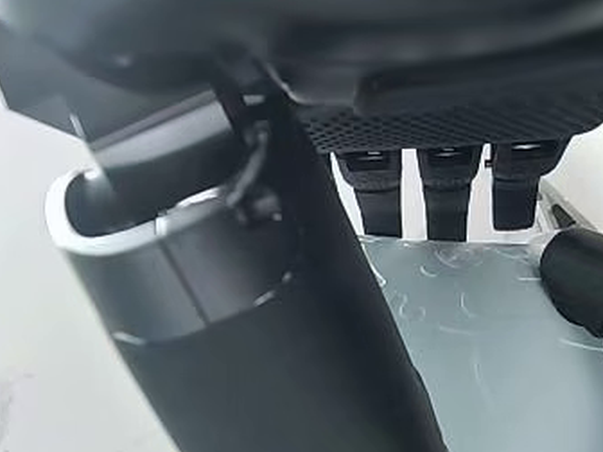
the spot at pixel column 160, row 196 distance to camera	2.6 inches
the spot at pixel column 415, row 70 camera range	2.2 inches
real distance the spot at pixel column 349, row 384 to the spot at pixel column 341, row 440	0.3 inches
lens-to-spot at pixel column 496, row 255 distance	5.9 inches
viewer distance to the spot at pixel column 341, row 440	2.8 inches
depth to the spot at pixel column 349, row 384	2.7 inches
